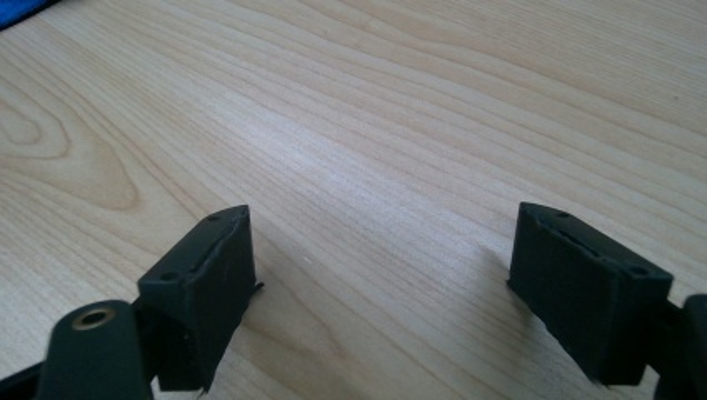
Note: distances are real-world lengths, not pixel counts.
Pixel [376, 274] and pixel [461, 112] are 2.8 inches apart.
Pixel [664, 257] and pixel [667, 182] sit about 1.1 inches from each other.
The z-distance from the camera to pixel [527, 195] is 4.7 inches.
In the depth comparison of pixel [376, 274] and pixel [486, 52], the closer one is pixel [376, 274].
